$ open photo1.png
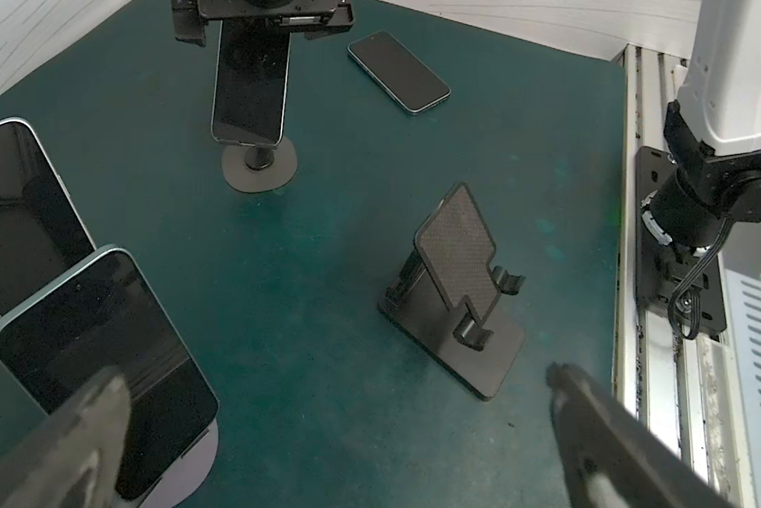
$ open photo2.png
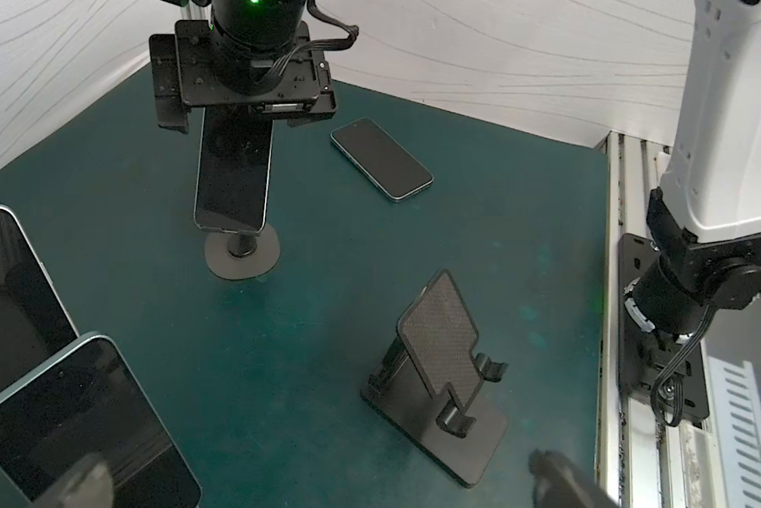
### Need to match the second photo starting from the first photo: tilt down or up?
Up.

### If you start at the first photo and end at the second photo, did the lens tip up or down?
Up.

